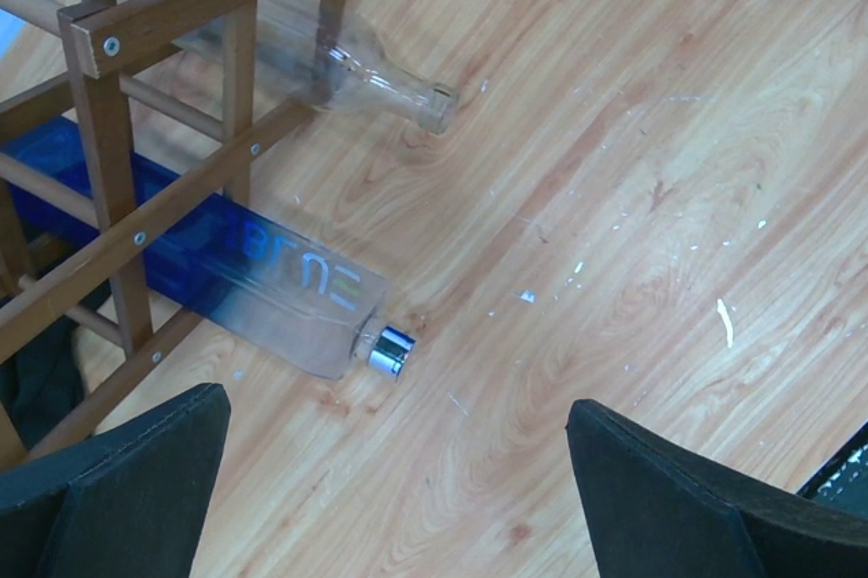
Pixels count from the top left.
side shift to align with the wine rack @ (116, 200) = 14 centimeters to the left
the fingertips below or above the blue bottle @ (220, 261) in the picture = below
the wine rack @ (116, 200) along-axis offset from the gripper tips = 16 centimeters
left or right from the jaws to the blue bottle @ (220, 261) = left
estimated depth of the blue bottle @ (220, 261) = 37 centimeters
